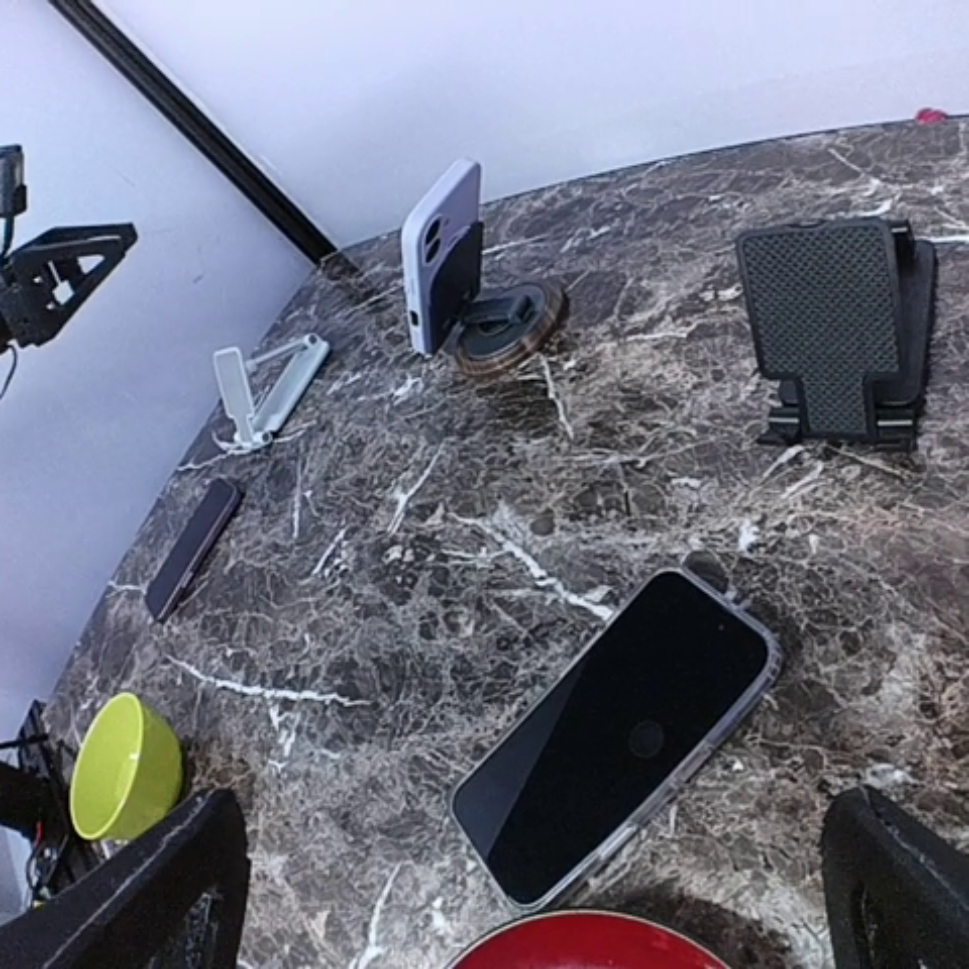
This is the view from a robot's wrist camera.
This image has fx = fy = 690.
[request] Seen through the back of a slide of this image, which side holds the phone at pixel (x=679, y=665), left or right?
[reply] left
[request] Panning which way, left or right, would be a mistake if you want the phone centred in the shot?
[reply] left
